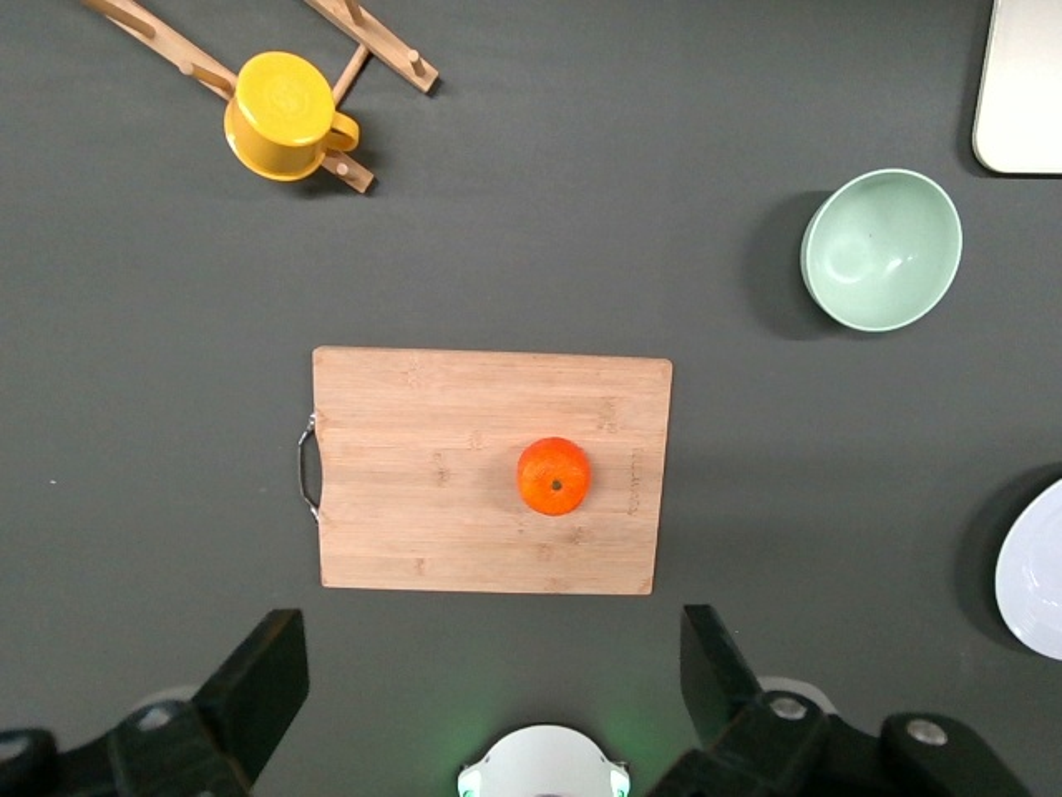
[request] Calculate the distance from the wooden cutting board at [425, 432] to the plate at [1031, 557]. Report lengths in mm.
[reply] 627
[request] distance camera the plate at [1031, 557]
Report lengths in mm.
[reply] 653
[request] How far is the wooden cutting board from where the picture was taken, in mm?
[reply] 606
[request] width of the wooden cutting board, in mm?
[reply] 324
